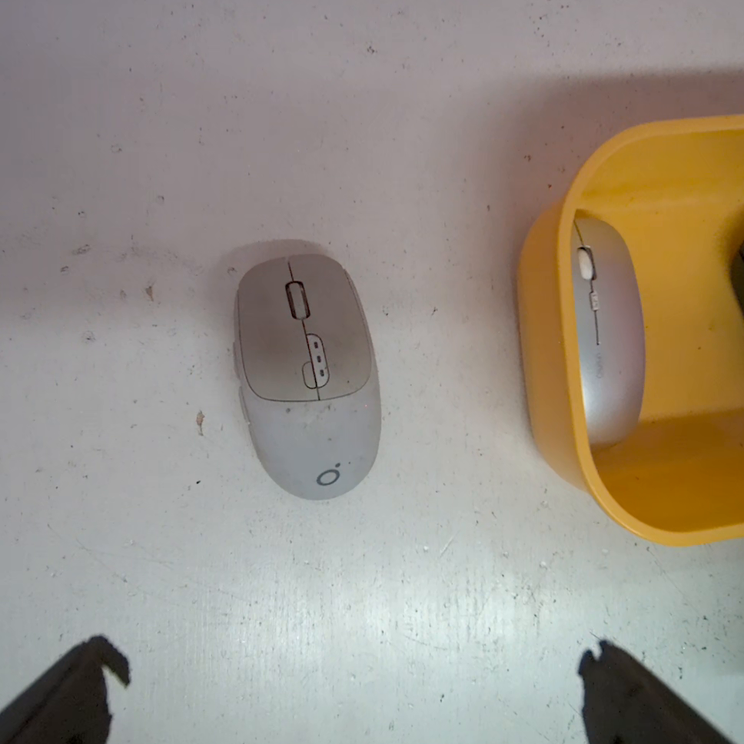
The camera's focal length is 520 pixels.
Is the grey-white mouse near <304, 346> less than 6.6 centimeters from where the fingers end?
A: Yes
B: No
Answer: B
